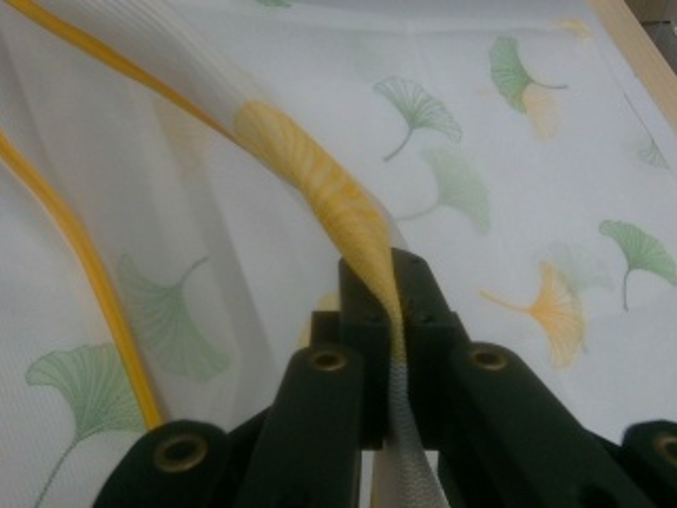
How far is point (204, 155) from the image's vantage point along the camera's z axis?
19.4 cm

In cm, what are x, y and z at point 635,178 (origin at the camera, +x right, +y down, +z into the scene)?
(18.6, -4.7, 28.7)

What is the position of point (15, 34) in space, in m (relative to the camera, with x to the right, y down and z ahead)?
(-0.132, -0.090, 0.186)

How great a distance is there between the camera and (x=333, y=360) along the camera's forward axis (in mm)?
74

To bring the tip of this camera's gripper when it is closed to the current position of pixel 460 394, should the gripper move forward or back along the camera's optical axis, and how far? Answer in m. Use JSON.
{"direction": "back", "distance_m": 0.046}

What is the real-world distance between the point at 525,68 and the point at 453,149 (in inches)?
3.80

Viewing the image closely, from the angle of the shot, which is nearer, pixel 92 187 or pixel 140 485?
pixel 140 485

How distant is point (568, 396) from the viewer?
21.0 cm

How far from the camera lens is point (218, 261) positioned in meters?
0.180

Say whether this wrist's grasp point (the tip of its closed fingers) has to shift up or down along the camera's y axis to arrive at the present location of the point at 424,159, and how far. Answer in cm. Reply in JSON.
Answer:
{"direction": "up", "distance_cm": 5.7}

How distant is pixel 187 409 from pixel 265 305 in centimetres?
4.7

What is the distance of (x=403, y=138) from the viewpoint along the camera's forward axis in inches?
9.31

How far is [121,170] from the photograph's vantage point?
180 mm

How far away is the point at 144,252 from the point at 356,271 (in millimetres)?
105

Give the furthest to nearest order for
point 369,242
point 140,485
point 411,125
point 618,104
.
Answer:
1. point 618,104
2. point 411,125
3. point 369,242
4. point 140,485

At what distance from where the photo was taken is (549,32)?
12.36 inches

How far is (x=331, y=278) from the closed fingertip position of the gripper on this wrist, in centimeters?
8.2

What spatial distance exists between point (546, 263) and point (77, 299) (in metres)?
0.213

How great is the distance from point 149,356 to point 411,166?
0.149m

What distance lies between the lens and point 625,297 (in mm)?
246

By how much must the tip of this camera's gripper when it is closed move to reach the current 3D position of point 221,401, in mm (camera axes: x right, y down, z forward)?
(-49, 43, 48)

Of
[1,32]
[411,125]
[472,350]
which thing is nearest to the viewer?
[472,350]

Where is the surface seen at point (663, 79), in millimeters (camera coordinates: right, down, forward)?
(254, -137, 359)

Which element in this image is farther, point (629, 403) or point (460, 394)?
point (629, 403)

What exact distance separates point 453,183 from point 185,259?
13.8 centimetres

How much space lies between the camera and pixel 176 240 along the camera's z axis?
0.580 feet

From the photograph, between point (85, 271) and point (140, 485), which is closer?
point (140, 485)
